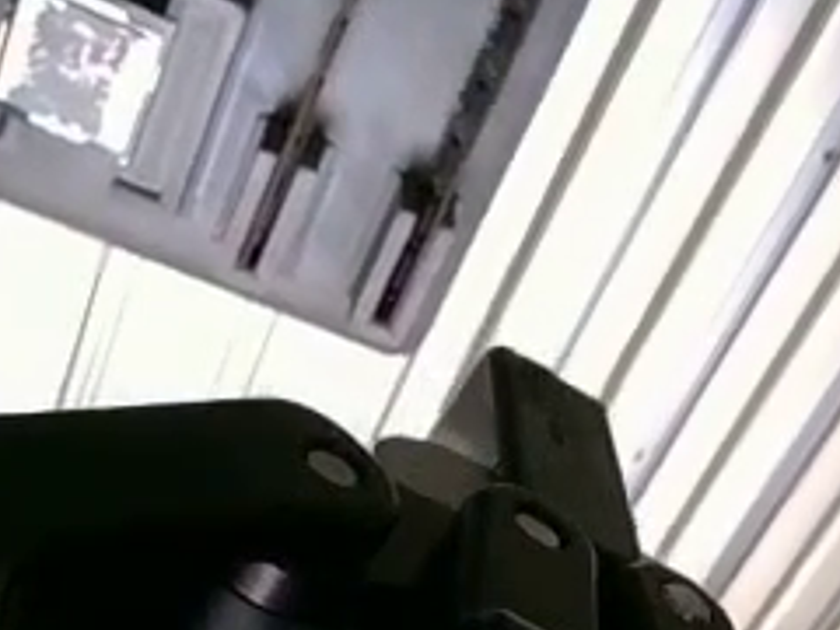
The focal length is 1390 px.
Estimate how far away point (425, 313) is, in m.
0.37
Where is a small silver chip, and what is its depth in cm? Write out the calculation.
Pixel: (82, 50)
Opposite edges: (0, 32), (153, 93)
Apparent size = sqrt((153 - 0)^2 + (93 - 32)^2) = 165 px
Physical size: about 3.7 cm
Depth = focal length * physical size / apparent size = 1390 * 3.7 / 165 = 31.2 cm
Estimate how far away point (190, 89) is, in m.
0.33
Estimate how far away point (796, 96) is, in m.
0.34
